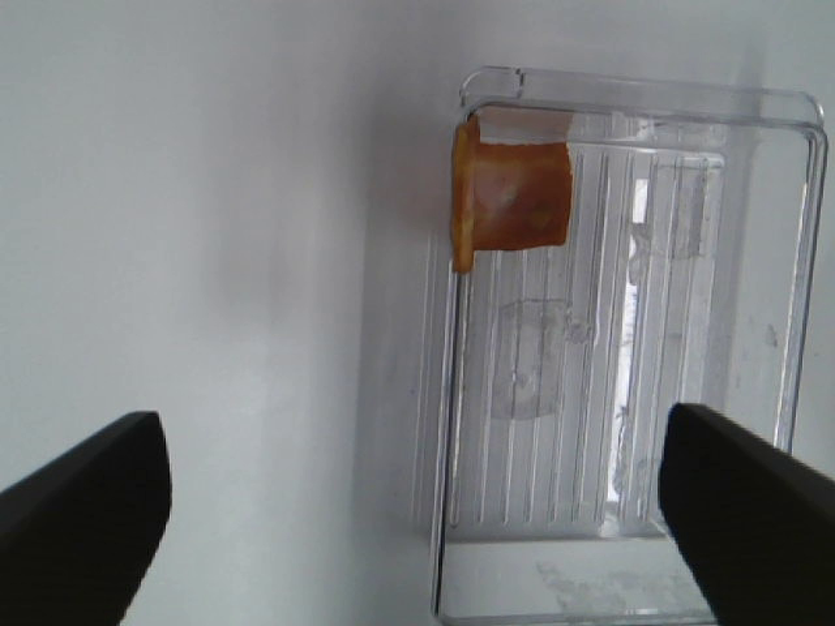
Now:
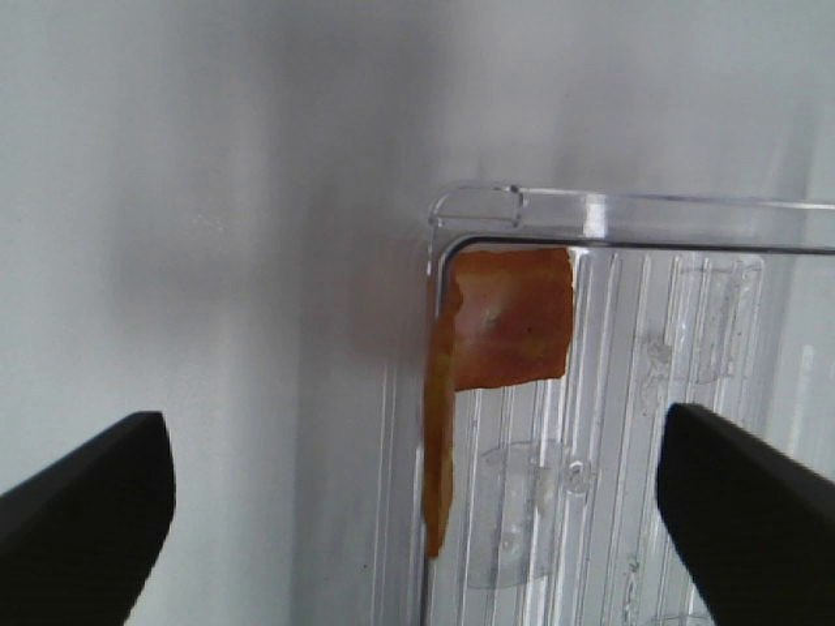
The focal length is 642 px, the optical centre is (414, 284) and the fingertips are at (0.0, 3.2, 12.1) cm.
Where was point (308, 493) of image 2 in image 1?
[370, 330]
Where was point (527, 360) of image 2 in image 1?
[536, 230]
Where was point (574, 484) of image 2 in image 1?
[575, 338]
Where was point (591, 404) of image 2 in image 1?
[588, 273]
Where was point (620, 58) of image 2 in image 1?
out of view
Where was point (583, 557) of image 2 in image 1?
[583, 399]
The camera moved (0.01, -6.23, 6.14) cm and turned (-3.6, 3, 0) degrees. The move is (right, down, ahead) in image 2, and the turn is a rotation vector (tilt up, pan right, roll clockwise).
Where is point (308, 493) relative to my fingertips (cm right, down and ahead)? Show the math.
In image 1: (370, 330)
Lens distortion: small
With the camera's turn undone = (370, 330) rotated by (3.6, -3, 0) degrees = (336, 290)
Disparity in y = 290 - 493 = -203 px
Pixels from centre = 290 - 284 = 6 px
Depth = (focal length × move down - pixels from centre × move ahead) / disparity = (642 × (-6.23) - 6 × 6.14) / (-203) = (-3999.66 - 36.84) / (-203) = -4036.5 / (-203) = 19.9 cm
Right of the camera = (x - centre x) × depth / focal length = (308 - 414) × 19.9 / 642 = -3.3 cm
Down from the camera = (y - centre y) × depth / focal length = (493 - 284) × 19.9 / 642 = 6.5 cm
Offset = (right, down, depth) - fingertips = (-3.3, 6.5, 19.9) - (0.0, 3.2, 12.1) = (-3.3, 3.3, 7.8) cm
Is that point where the fingertips would close? no
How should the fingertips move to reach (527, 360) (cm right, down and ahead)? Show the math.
In image 1: (536, 230)
Lens distortion: small
With the camera's turn undone = (536, 230) rotated by (3.6, -3, 0) degrees = (502, 190)
Disparity in y = 190 - 360 = -170 px
Pixels from centre = 190 - 284 = -94 px
Depth = (focal length × move down - pixels from centre × move ahead) / disparity = (642 × (-6.23) - (-94) × 6.14) / (-170) = (-3999.66 - (-577.16)) / (-170) = -3422.5 / (-170) = 20.1 cm
Right of the camera = (x - centre x) × depth / focal length = (527 - 414) × 20.1 / 642 = 3.5 cm
Down from the camera = (y - centre y) × depth / focal length = (360 - 284) × 20.1 / 642 = 2.4 cm
Offset = (right, down, depth) - fingertips = (3.5, 2.4, 20.1) - (0.0, 3.2, 12.1) = (3.5, -0.8, 8.0) cm
Is that point where the fingertips would close? no
